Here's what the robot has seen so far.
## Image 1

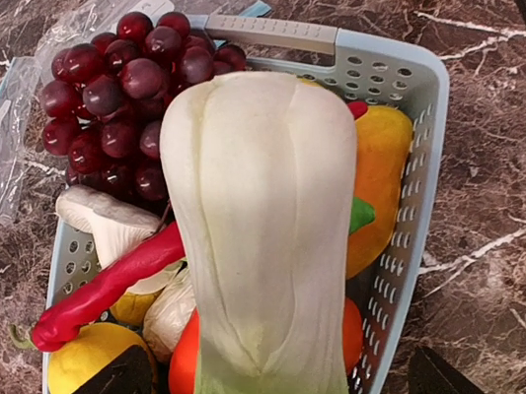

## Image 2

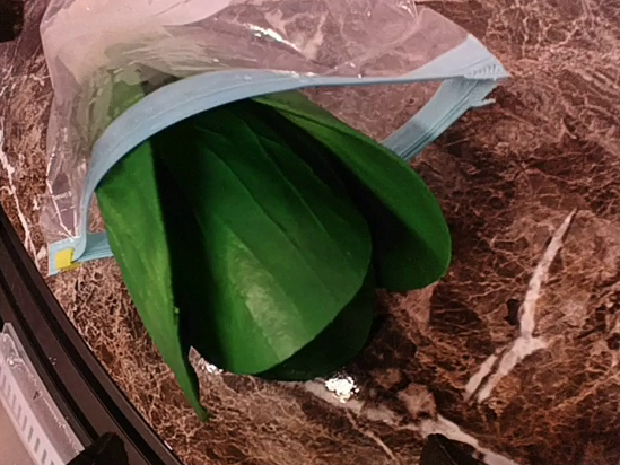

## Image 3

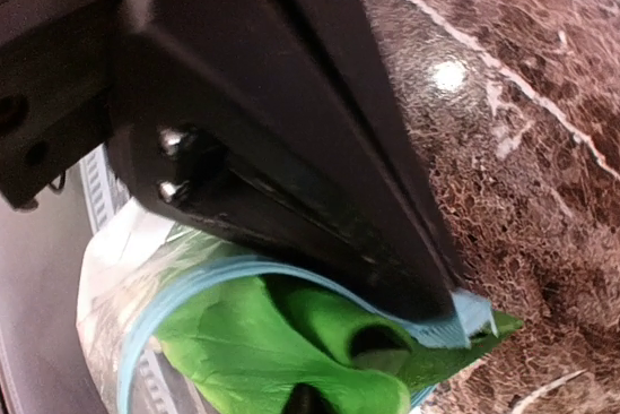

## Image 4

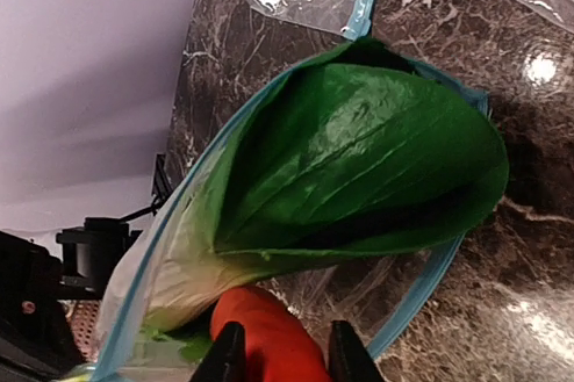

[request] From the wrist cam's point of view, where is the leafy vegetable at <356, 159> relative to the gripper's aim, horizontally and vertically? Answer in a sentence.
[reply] The end effector points straight at the leafy vegetable at <356, 159> after shifting 18 mm right and 37 mm up.
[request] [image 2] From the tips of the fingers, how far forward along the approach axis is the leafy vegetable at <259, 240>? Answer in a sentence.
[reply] The gripper's remaining advance to be level with the leafy vegetable at <259, 240> is 12 mm.
